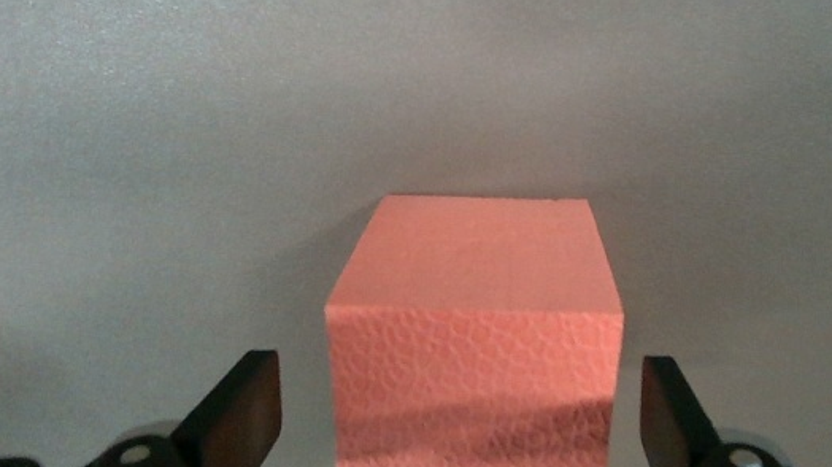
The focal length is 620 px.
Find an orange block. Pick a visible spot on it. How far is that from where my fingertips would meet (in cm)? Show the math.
Where the fingertips would meet: at (461, 385), depth ≈ 16.4 cm
Orange block: at (472, 362), depth ≈ 12.4 cm
Forward = object depth − fingertip depth = 12.4 − 16.4 = -4.0 cm
Right of the fingertips ≈ 0.5 cm
Down from the fingertips ≈ -2.0 cm
Total distance = √(forward² + right² + down²) = √((-4.0)² + 0.5² + (-2.0)²) = 4.5 cm
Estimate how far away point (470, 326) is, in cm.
12.2
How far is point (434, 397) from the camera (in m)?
0.126
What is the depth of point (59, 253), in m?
0.186
